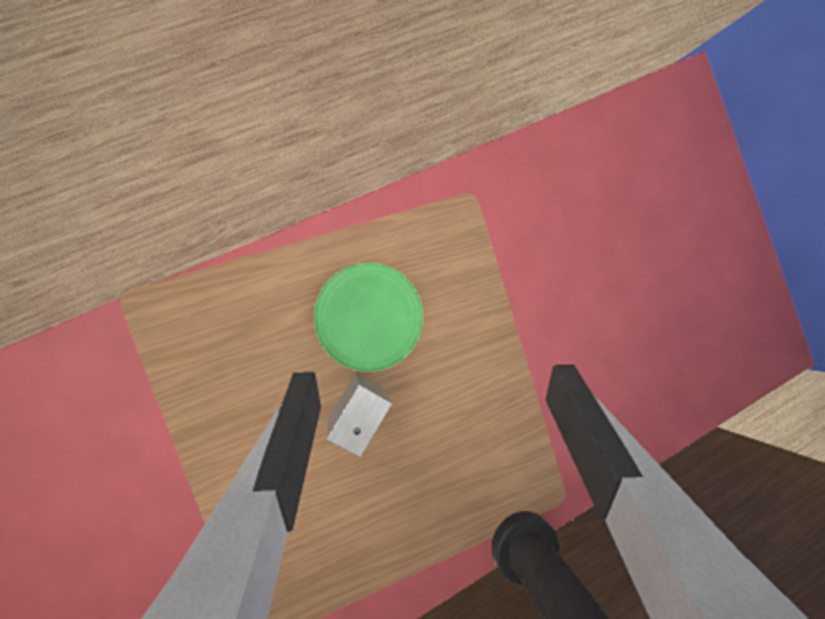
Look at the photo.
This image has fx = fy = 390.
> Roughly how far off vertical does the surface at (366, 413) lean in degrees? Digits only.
90
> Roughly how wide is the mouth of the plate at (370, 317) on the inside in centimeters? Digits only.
13.1
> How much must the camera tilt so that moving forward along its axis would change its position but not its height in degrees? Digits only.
79
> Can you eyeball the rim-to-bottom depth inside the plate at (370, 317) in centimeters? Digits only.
0.7
